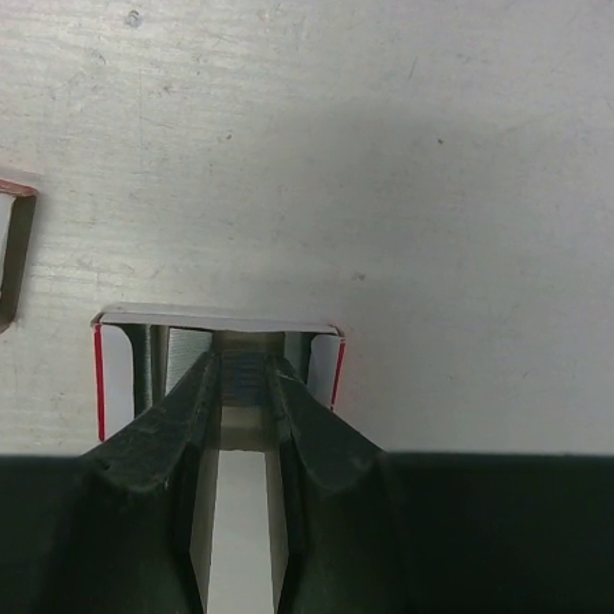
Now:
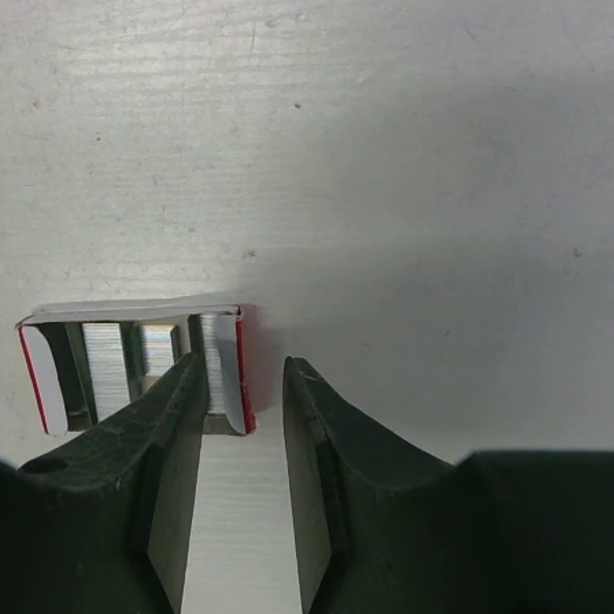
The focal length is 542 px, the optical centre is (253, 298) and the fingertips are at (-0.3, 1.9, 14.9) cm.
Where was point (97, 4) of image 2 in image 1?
[262, 0]
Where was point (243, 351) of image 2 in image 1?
[340, 372]
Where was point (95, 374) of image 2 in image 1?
[171, 383]
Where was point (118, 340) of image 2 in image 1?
[207, 350]
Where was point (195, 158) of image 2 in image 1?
[326, 173]
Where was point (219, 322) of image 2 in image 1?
[321, 342]
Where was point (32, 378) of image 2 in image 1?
[98, 381]
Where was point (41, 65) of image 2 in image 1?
[183, 48]
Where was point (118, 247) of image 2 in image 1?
[223, 252]
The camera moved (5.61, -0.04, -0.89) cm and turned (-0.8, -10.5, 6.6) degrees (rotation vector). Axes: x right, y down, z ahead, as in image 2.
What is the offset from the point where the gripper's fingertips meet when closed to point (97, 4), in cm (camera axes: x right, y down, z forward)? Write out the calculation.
Match in image 1: (262, 0)
Lens distortion: small
Without the rotation = (262, 0) rotated by (0.8, 10.5, -6.6) degrees = (327, -19)
Shift in x = 327 - 97 = 230 px
Pixels from centre = 327 - 253 = 74 px
Depth = (focal length · move right - pixels from centre · move ahead) / shift = (542 · 5.61 - 74 · (-0.89)) / 230 = (3040.62 - (-65.86)) / 230 = 3106.48 / 230 = 13.5 cm
Right of the camera = (x - centre x) · depth / focal length = (97 - 253) · 13.5 / 542 = -3.9 cm
Down from the camera = (y - centre y) · depth / focal length = (4 - 298) · 13.5 / 542 = -7.3 cm
From the fingertips = (right, down, depth) - fingertips = (-3.9, -7.3, 13.5) - (-0.3, 1.9, 14.9) = (-3.6, -9.2, -1.4) cm
If I closed now, would that point be between the fingertips? no
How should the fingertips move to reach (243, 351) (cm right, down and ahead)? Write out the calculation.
Match in image 1: (340, 372)
Lens distortion: small
Without the rotation = (340, 372) rotated by (0.8, 10.5, -6.6) degrees = (454, 351)
Shift in x = 454 - 243 = 211 px
Pixels from centre = 454 - 253 = 201 px
Depth = (focal length · move right - pixels from centre · move ahead) / shift = (542 · 5.61 - 201 · (-0.89)) / 211 = (3040.62 - (-178.89)) / 211 = 3219.51 / 211 = 15.3 cm
Right of the camera = (x - centre x) · depth / focal length = (243 - 253) · 15.3 / 542 = -0.3 cm
Down from the camera = (y - centre y) · depth / focal length = (351 - 298) · 15.3 / 542 = 1.5 cm
From the fingertips = (right, down, depth) - fingertips = (-0.3, 1.5, 15.3) - (-0.3, 1.9, 14.9) = (0.0, -0.4, 0.4) cm
If I closed now, would that point be between the fingertips? maybe
